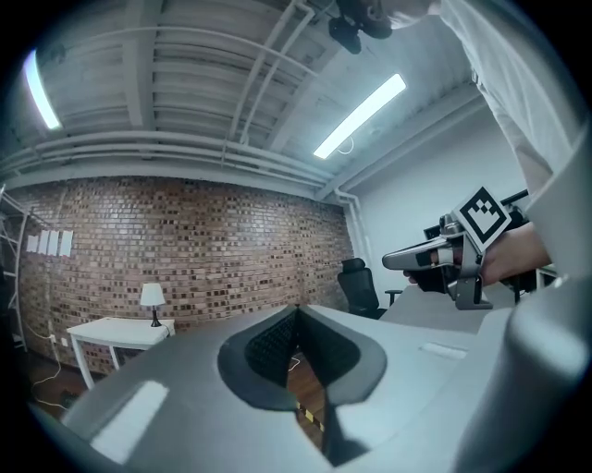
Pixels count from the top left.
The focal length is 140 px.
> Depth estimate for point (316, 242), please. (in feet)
7.5
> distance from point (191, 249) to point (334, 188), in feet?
7.3
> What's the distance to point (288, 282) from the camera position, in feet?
5.9
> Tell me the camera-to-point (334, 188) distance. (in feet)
7.4
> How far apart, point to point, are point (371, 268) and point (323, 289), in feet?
3.2
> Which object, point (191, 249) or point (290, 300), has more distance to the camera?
point (290, 300)
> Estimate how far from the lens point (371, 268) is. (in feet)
7.4
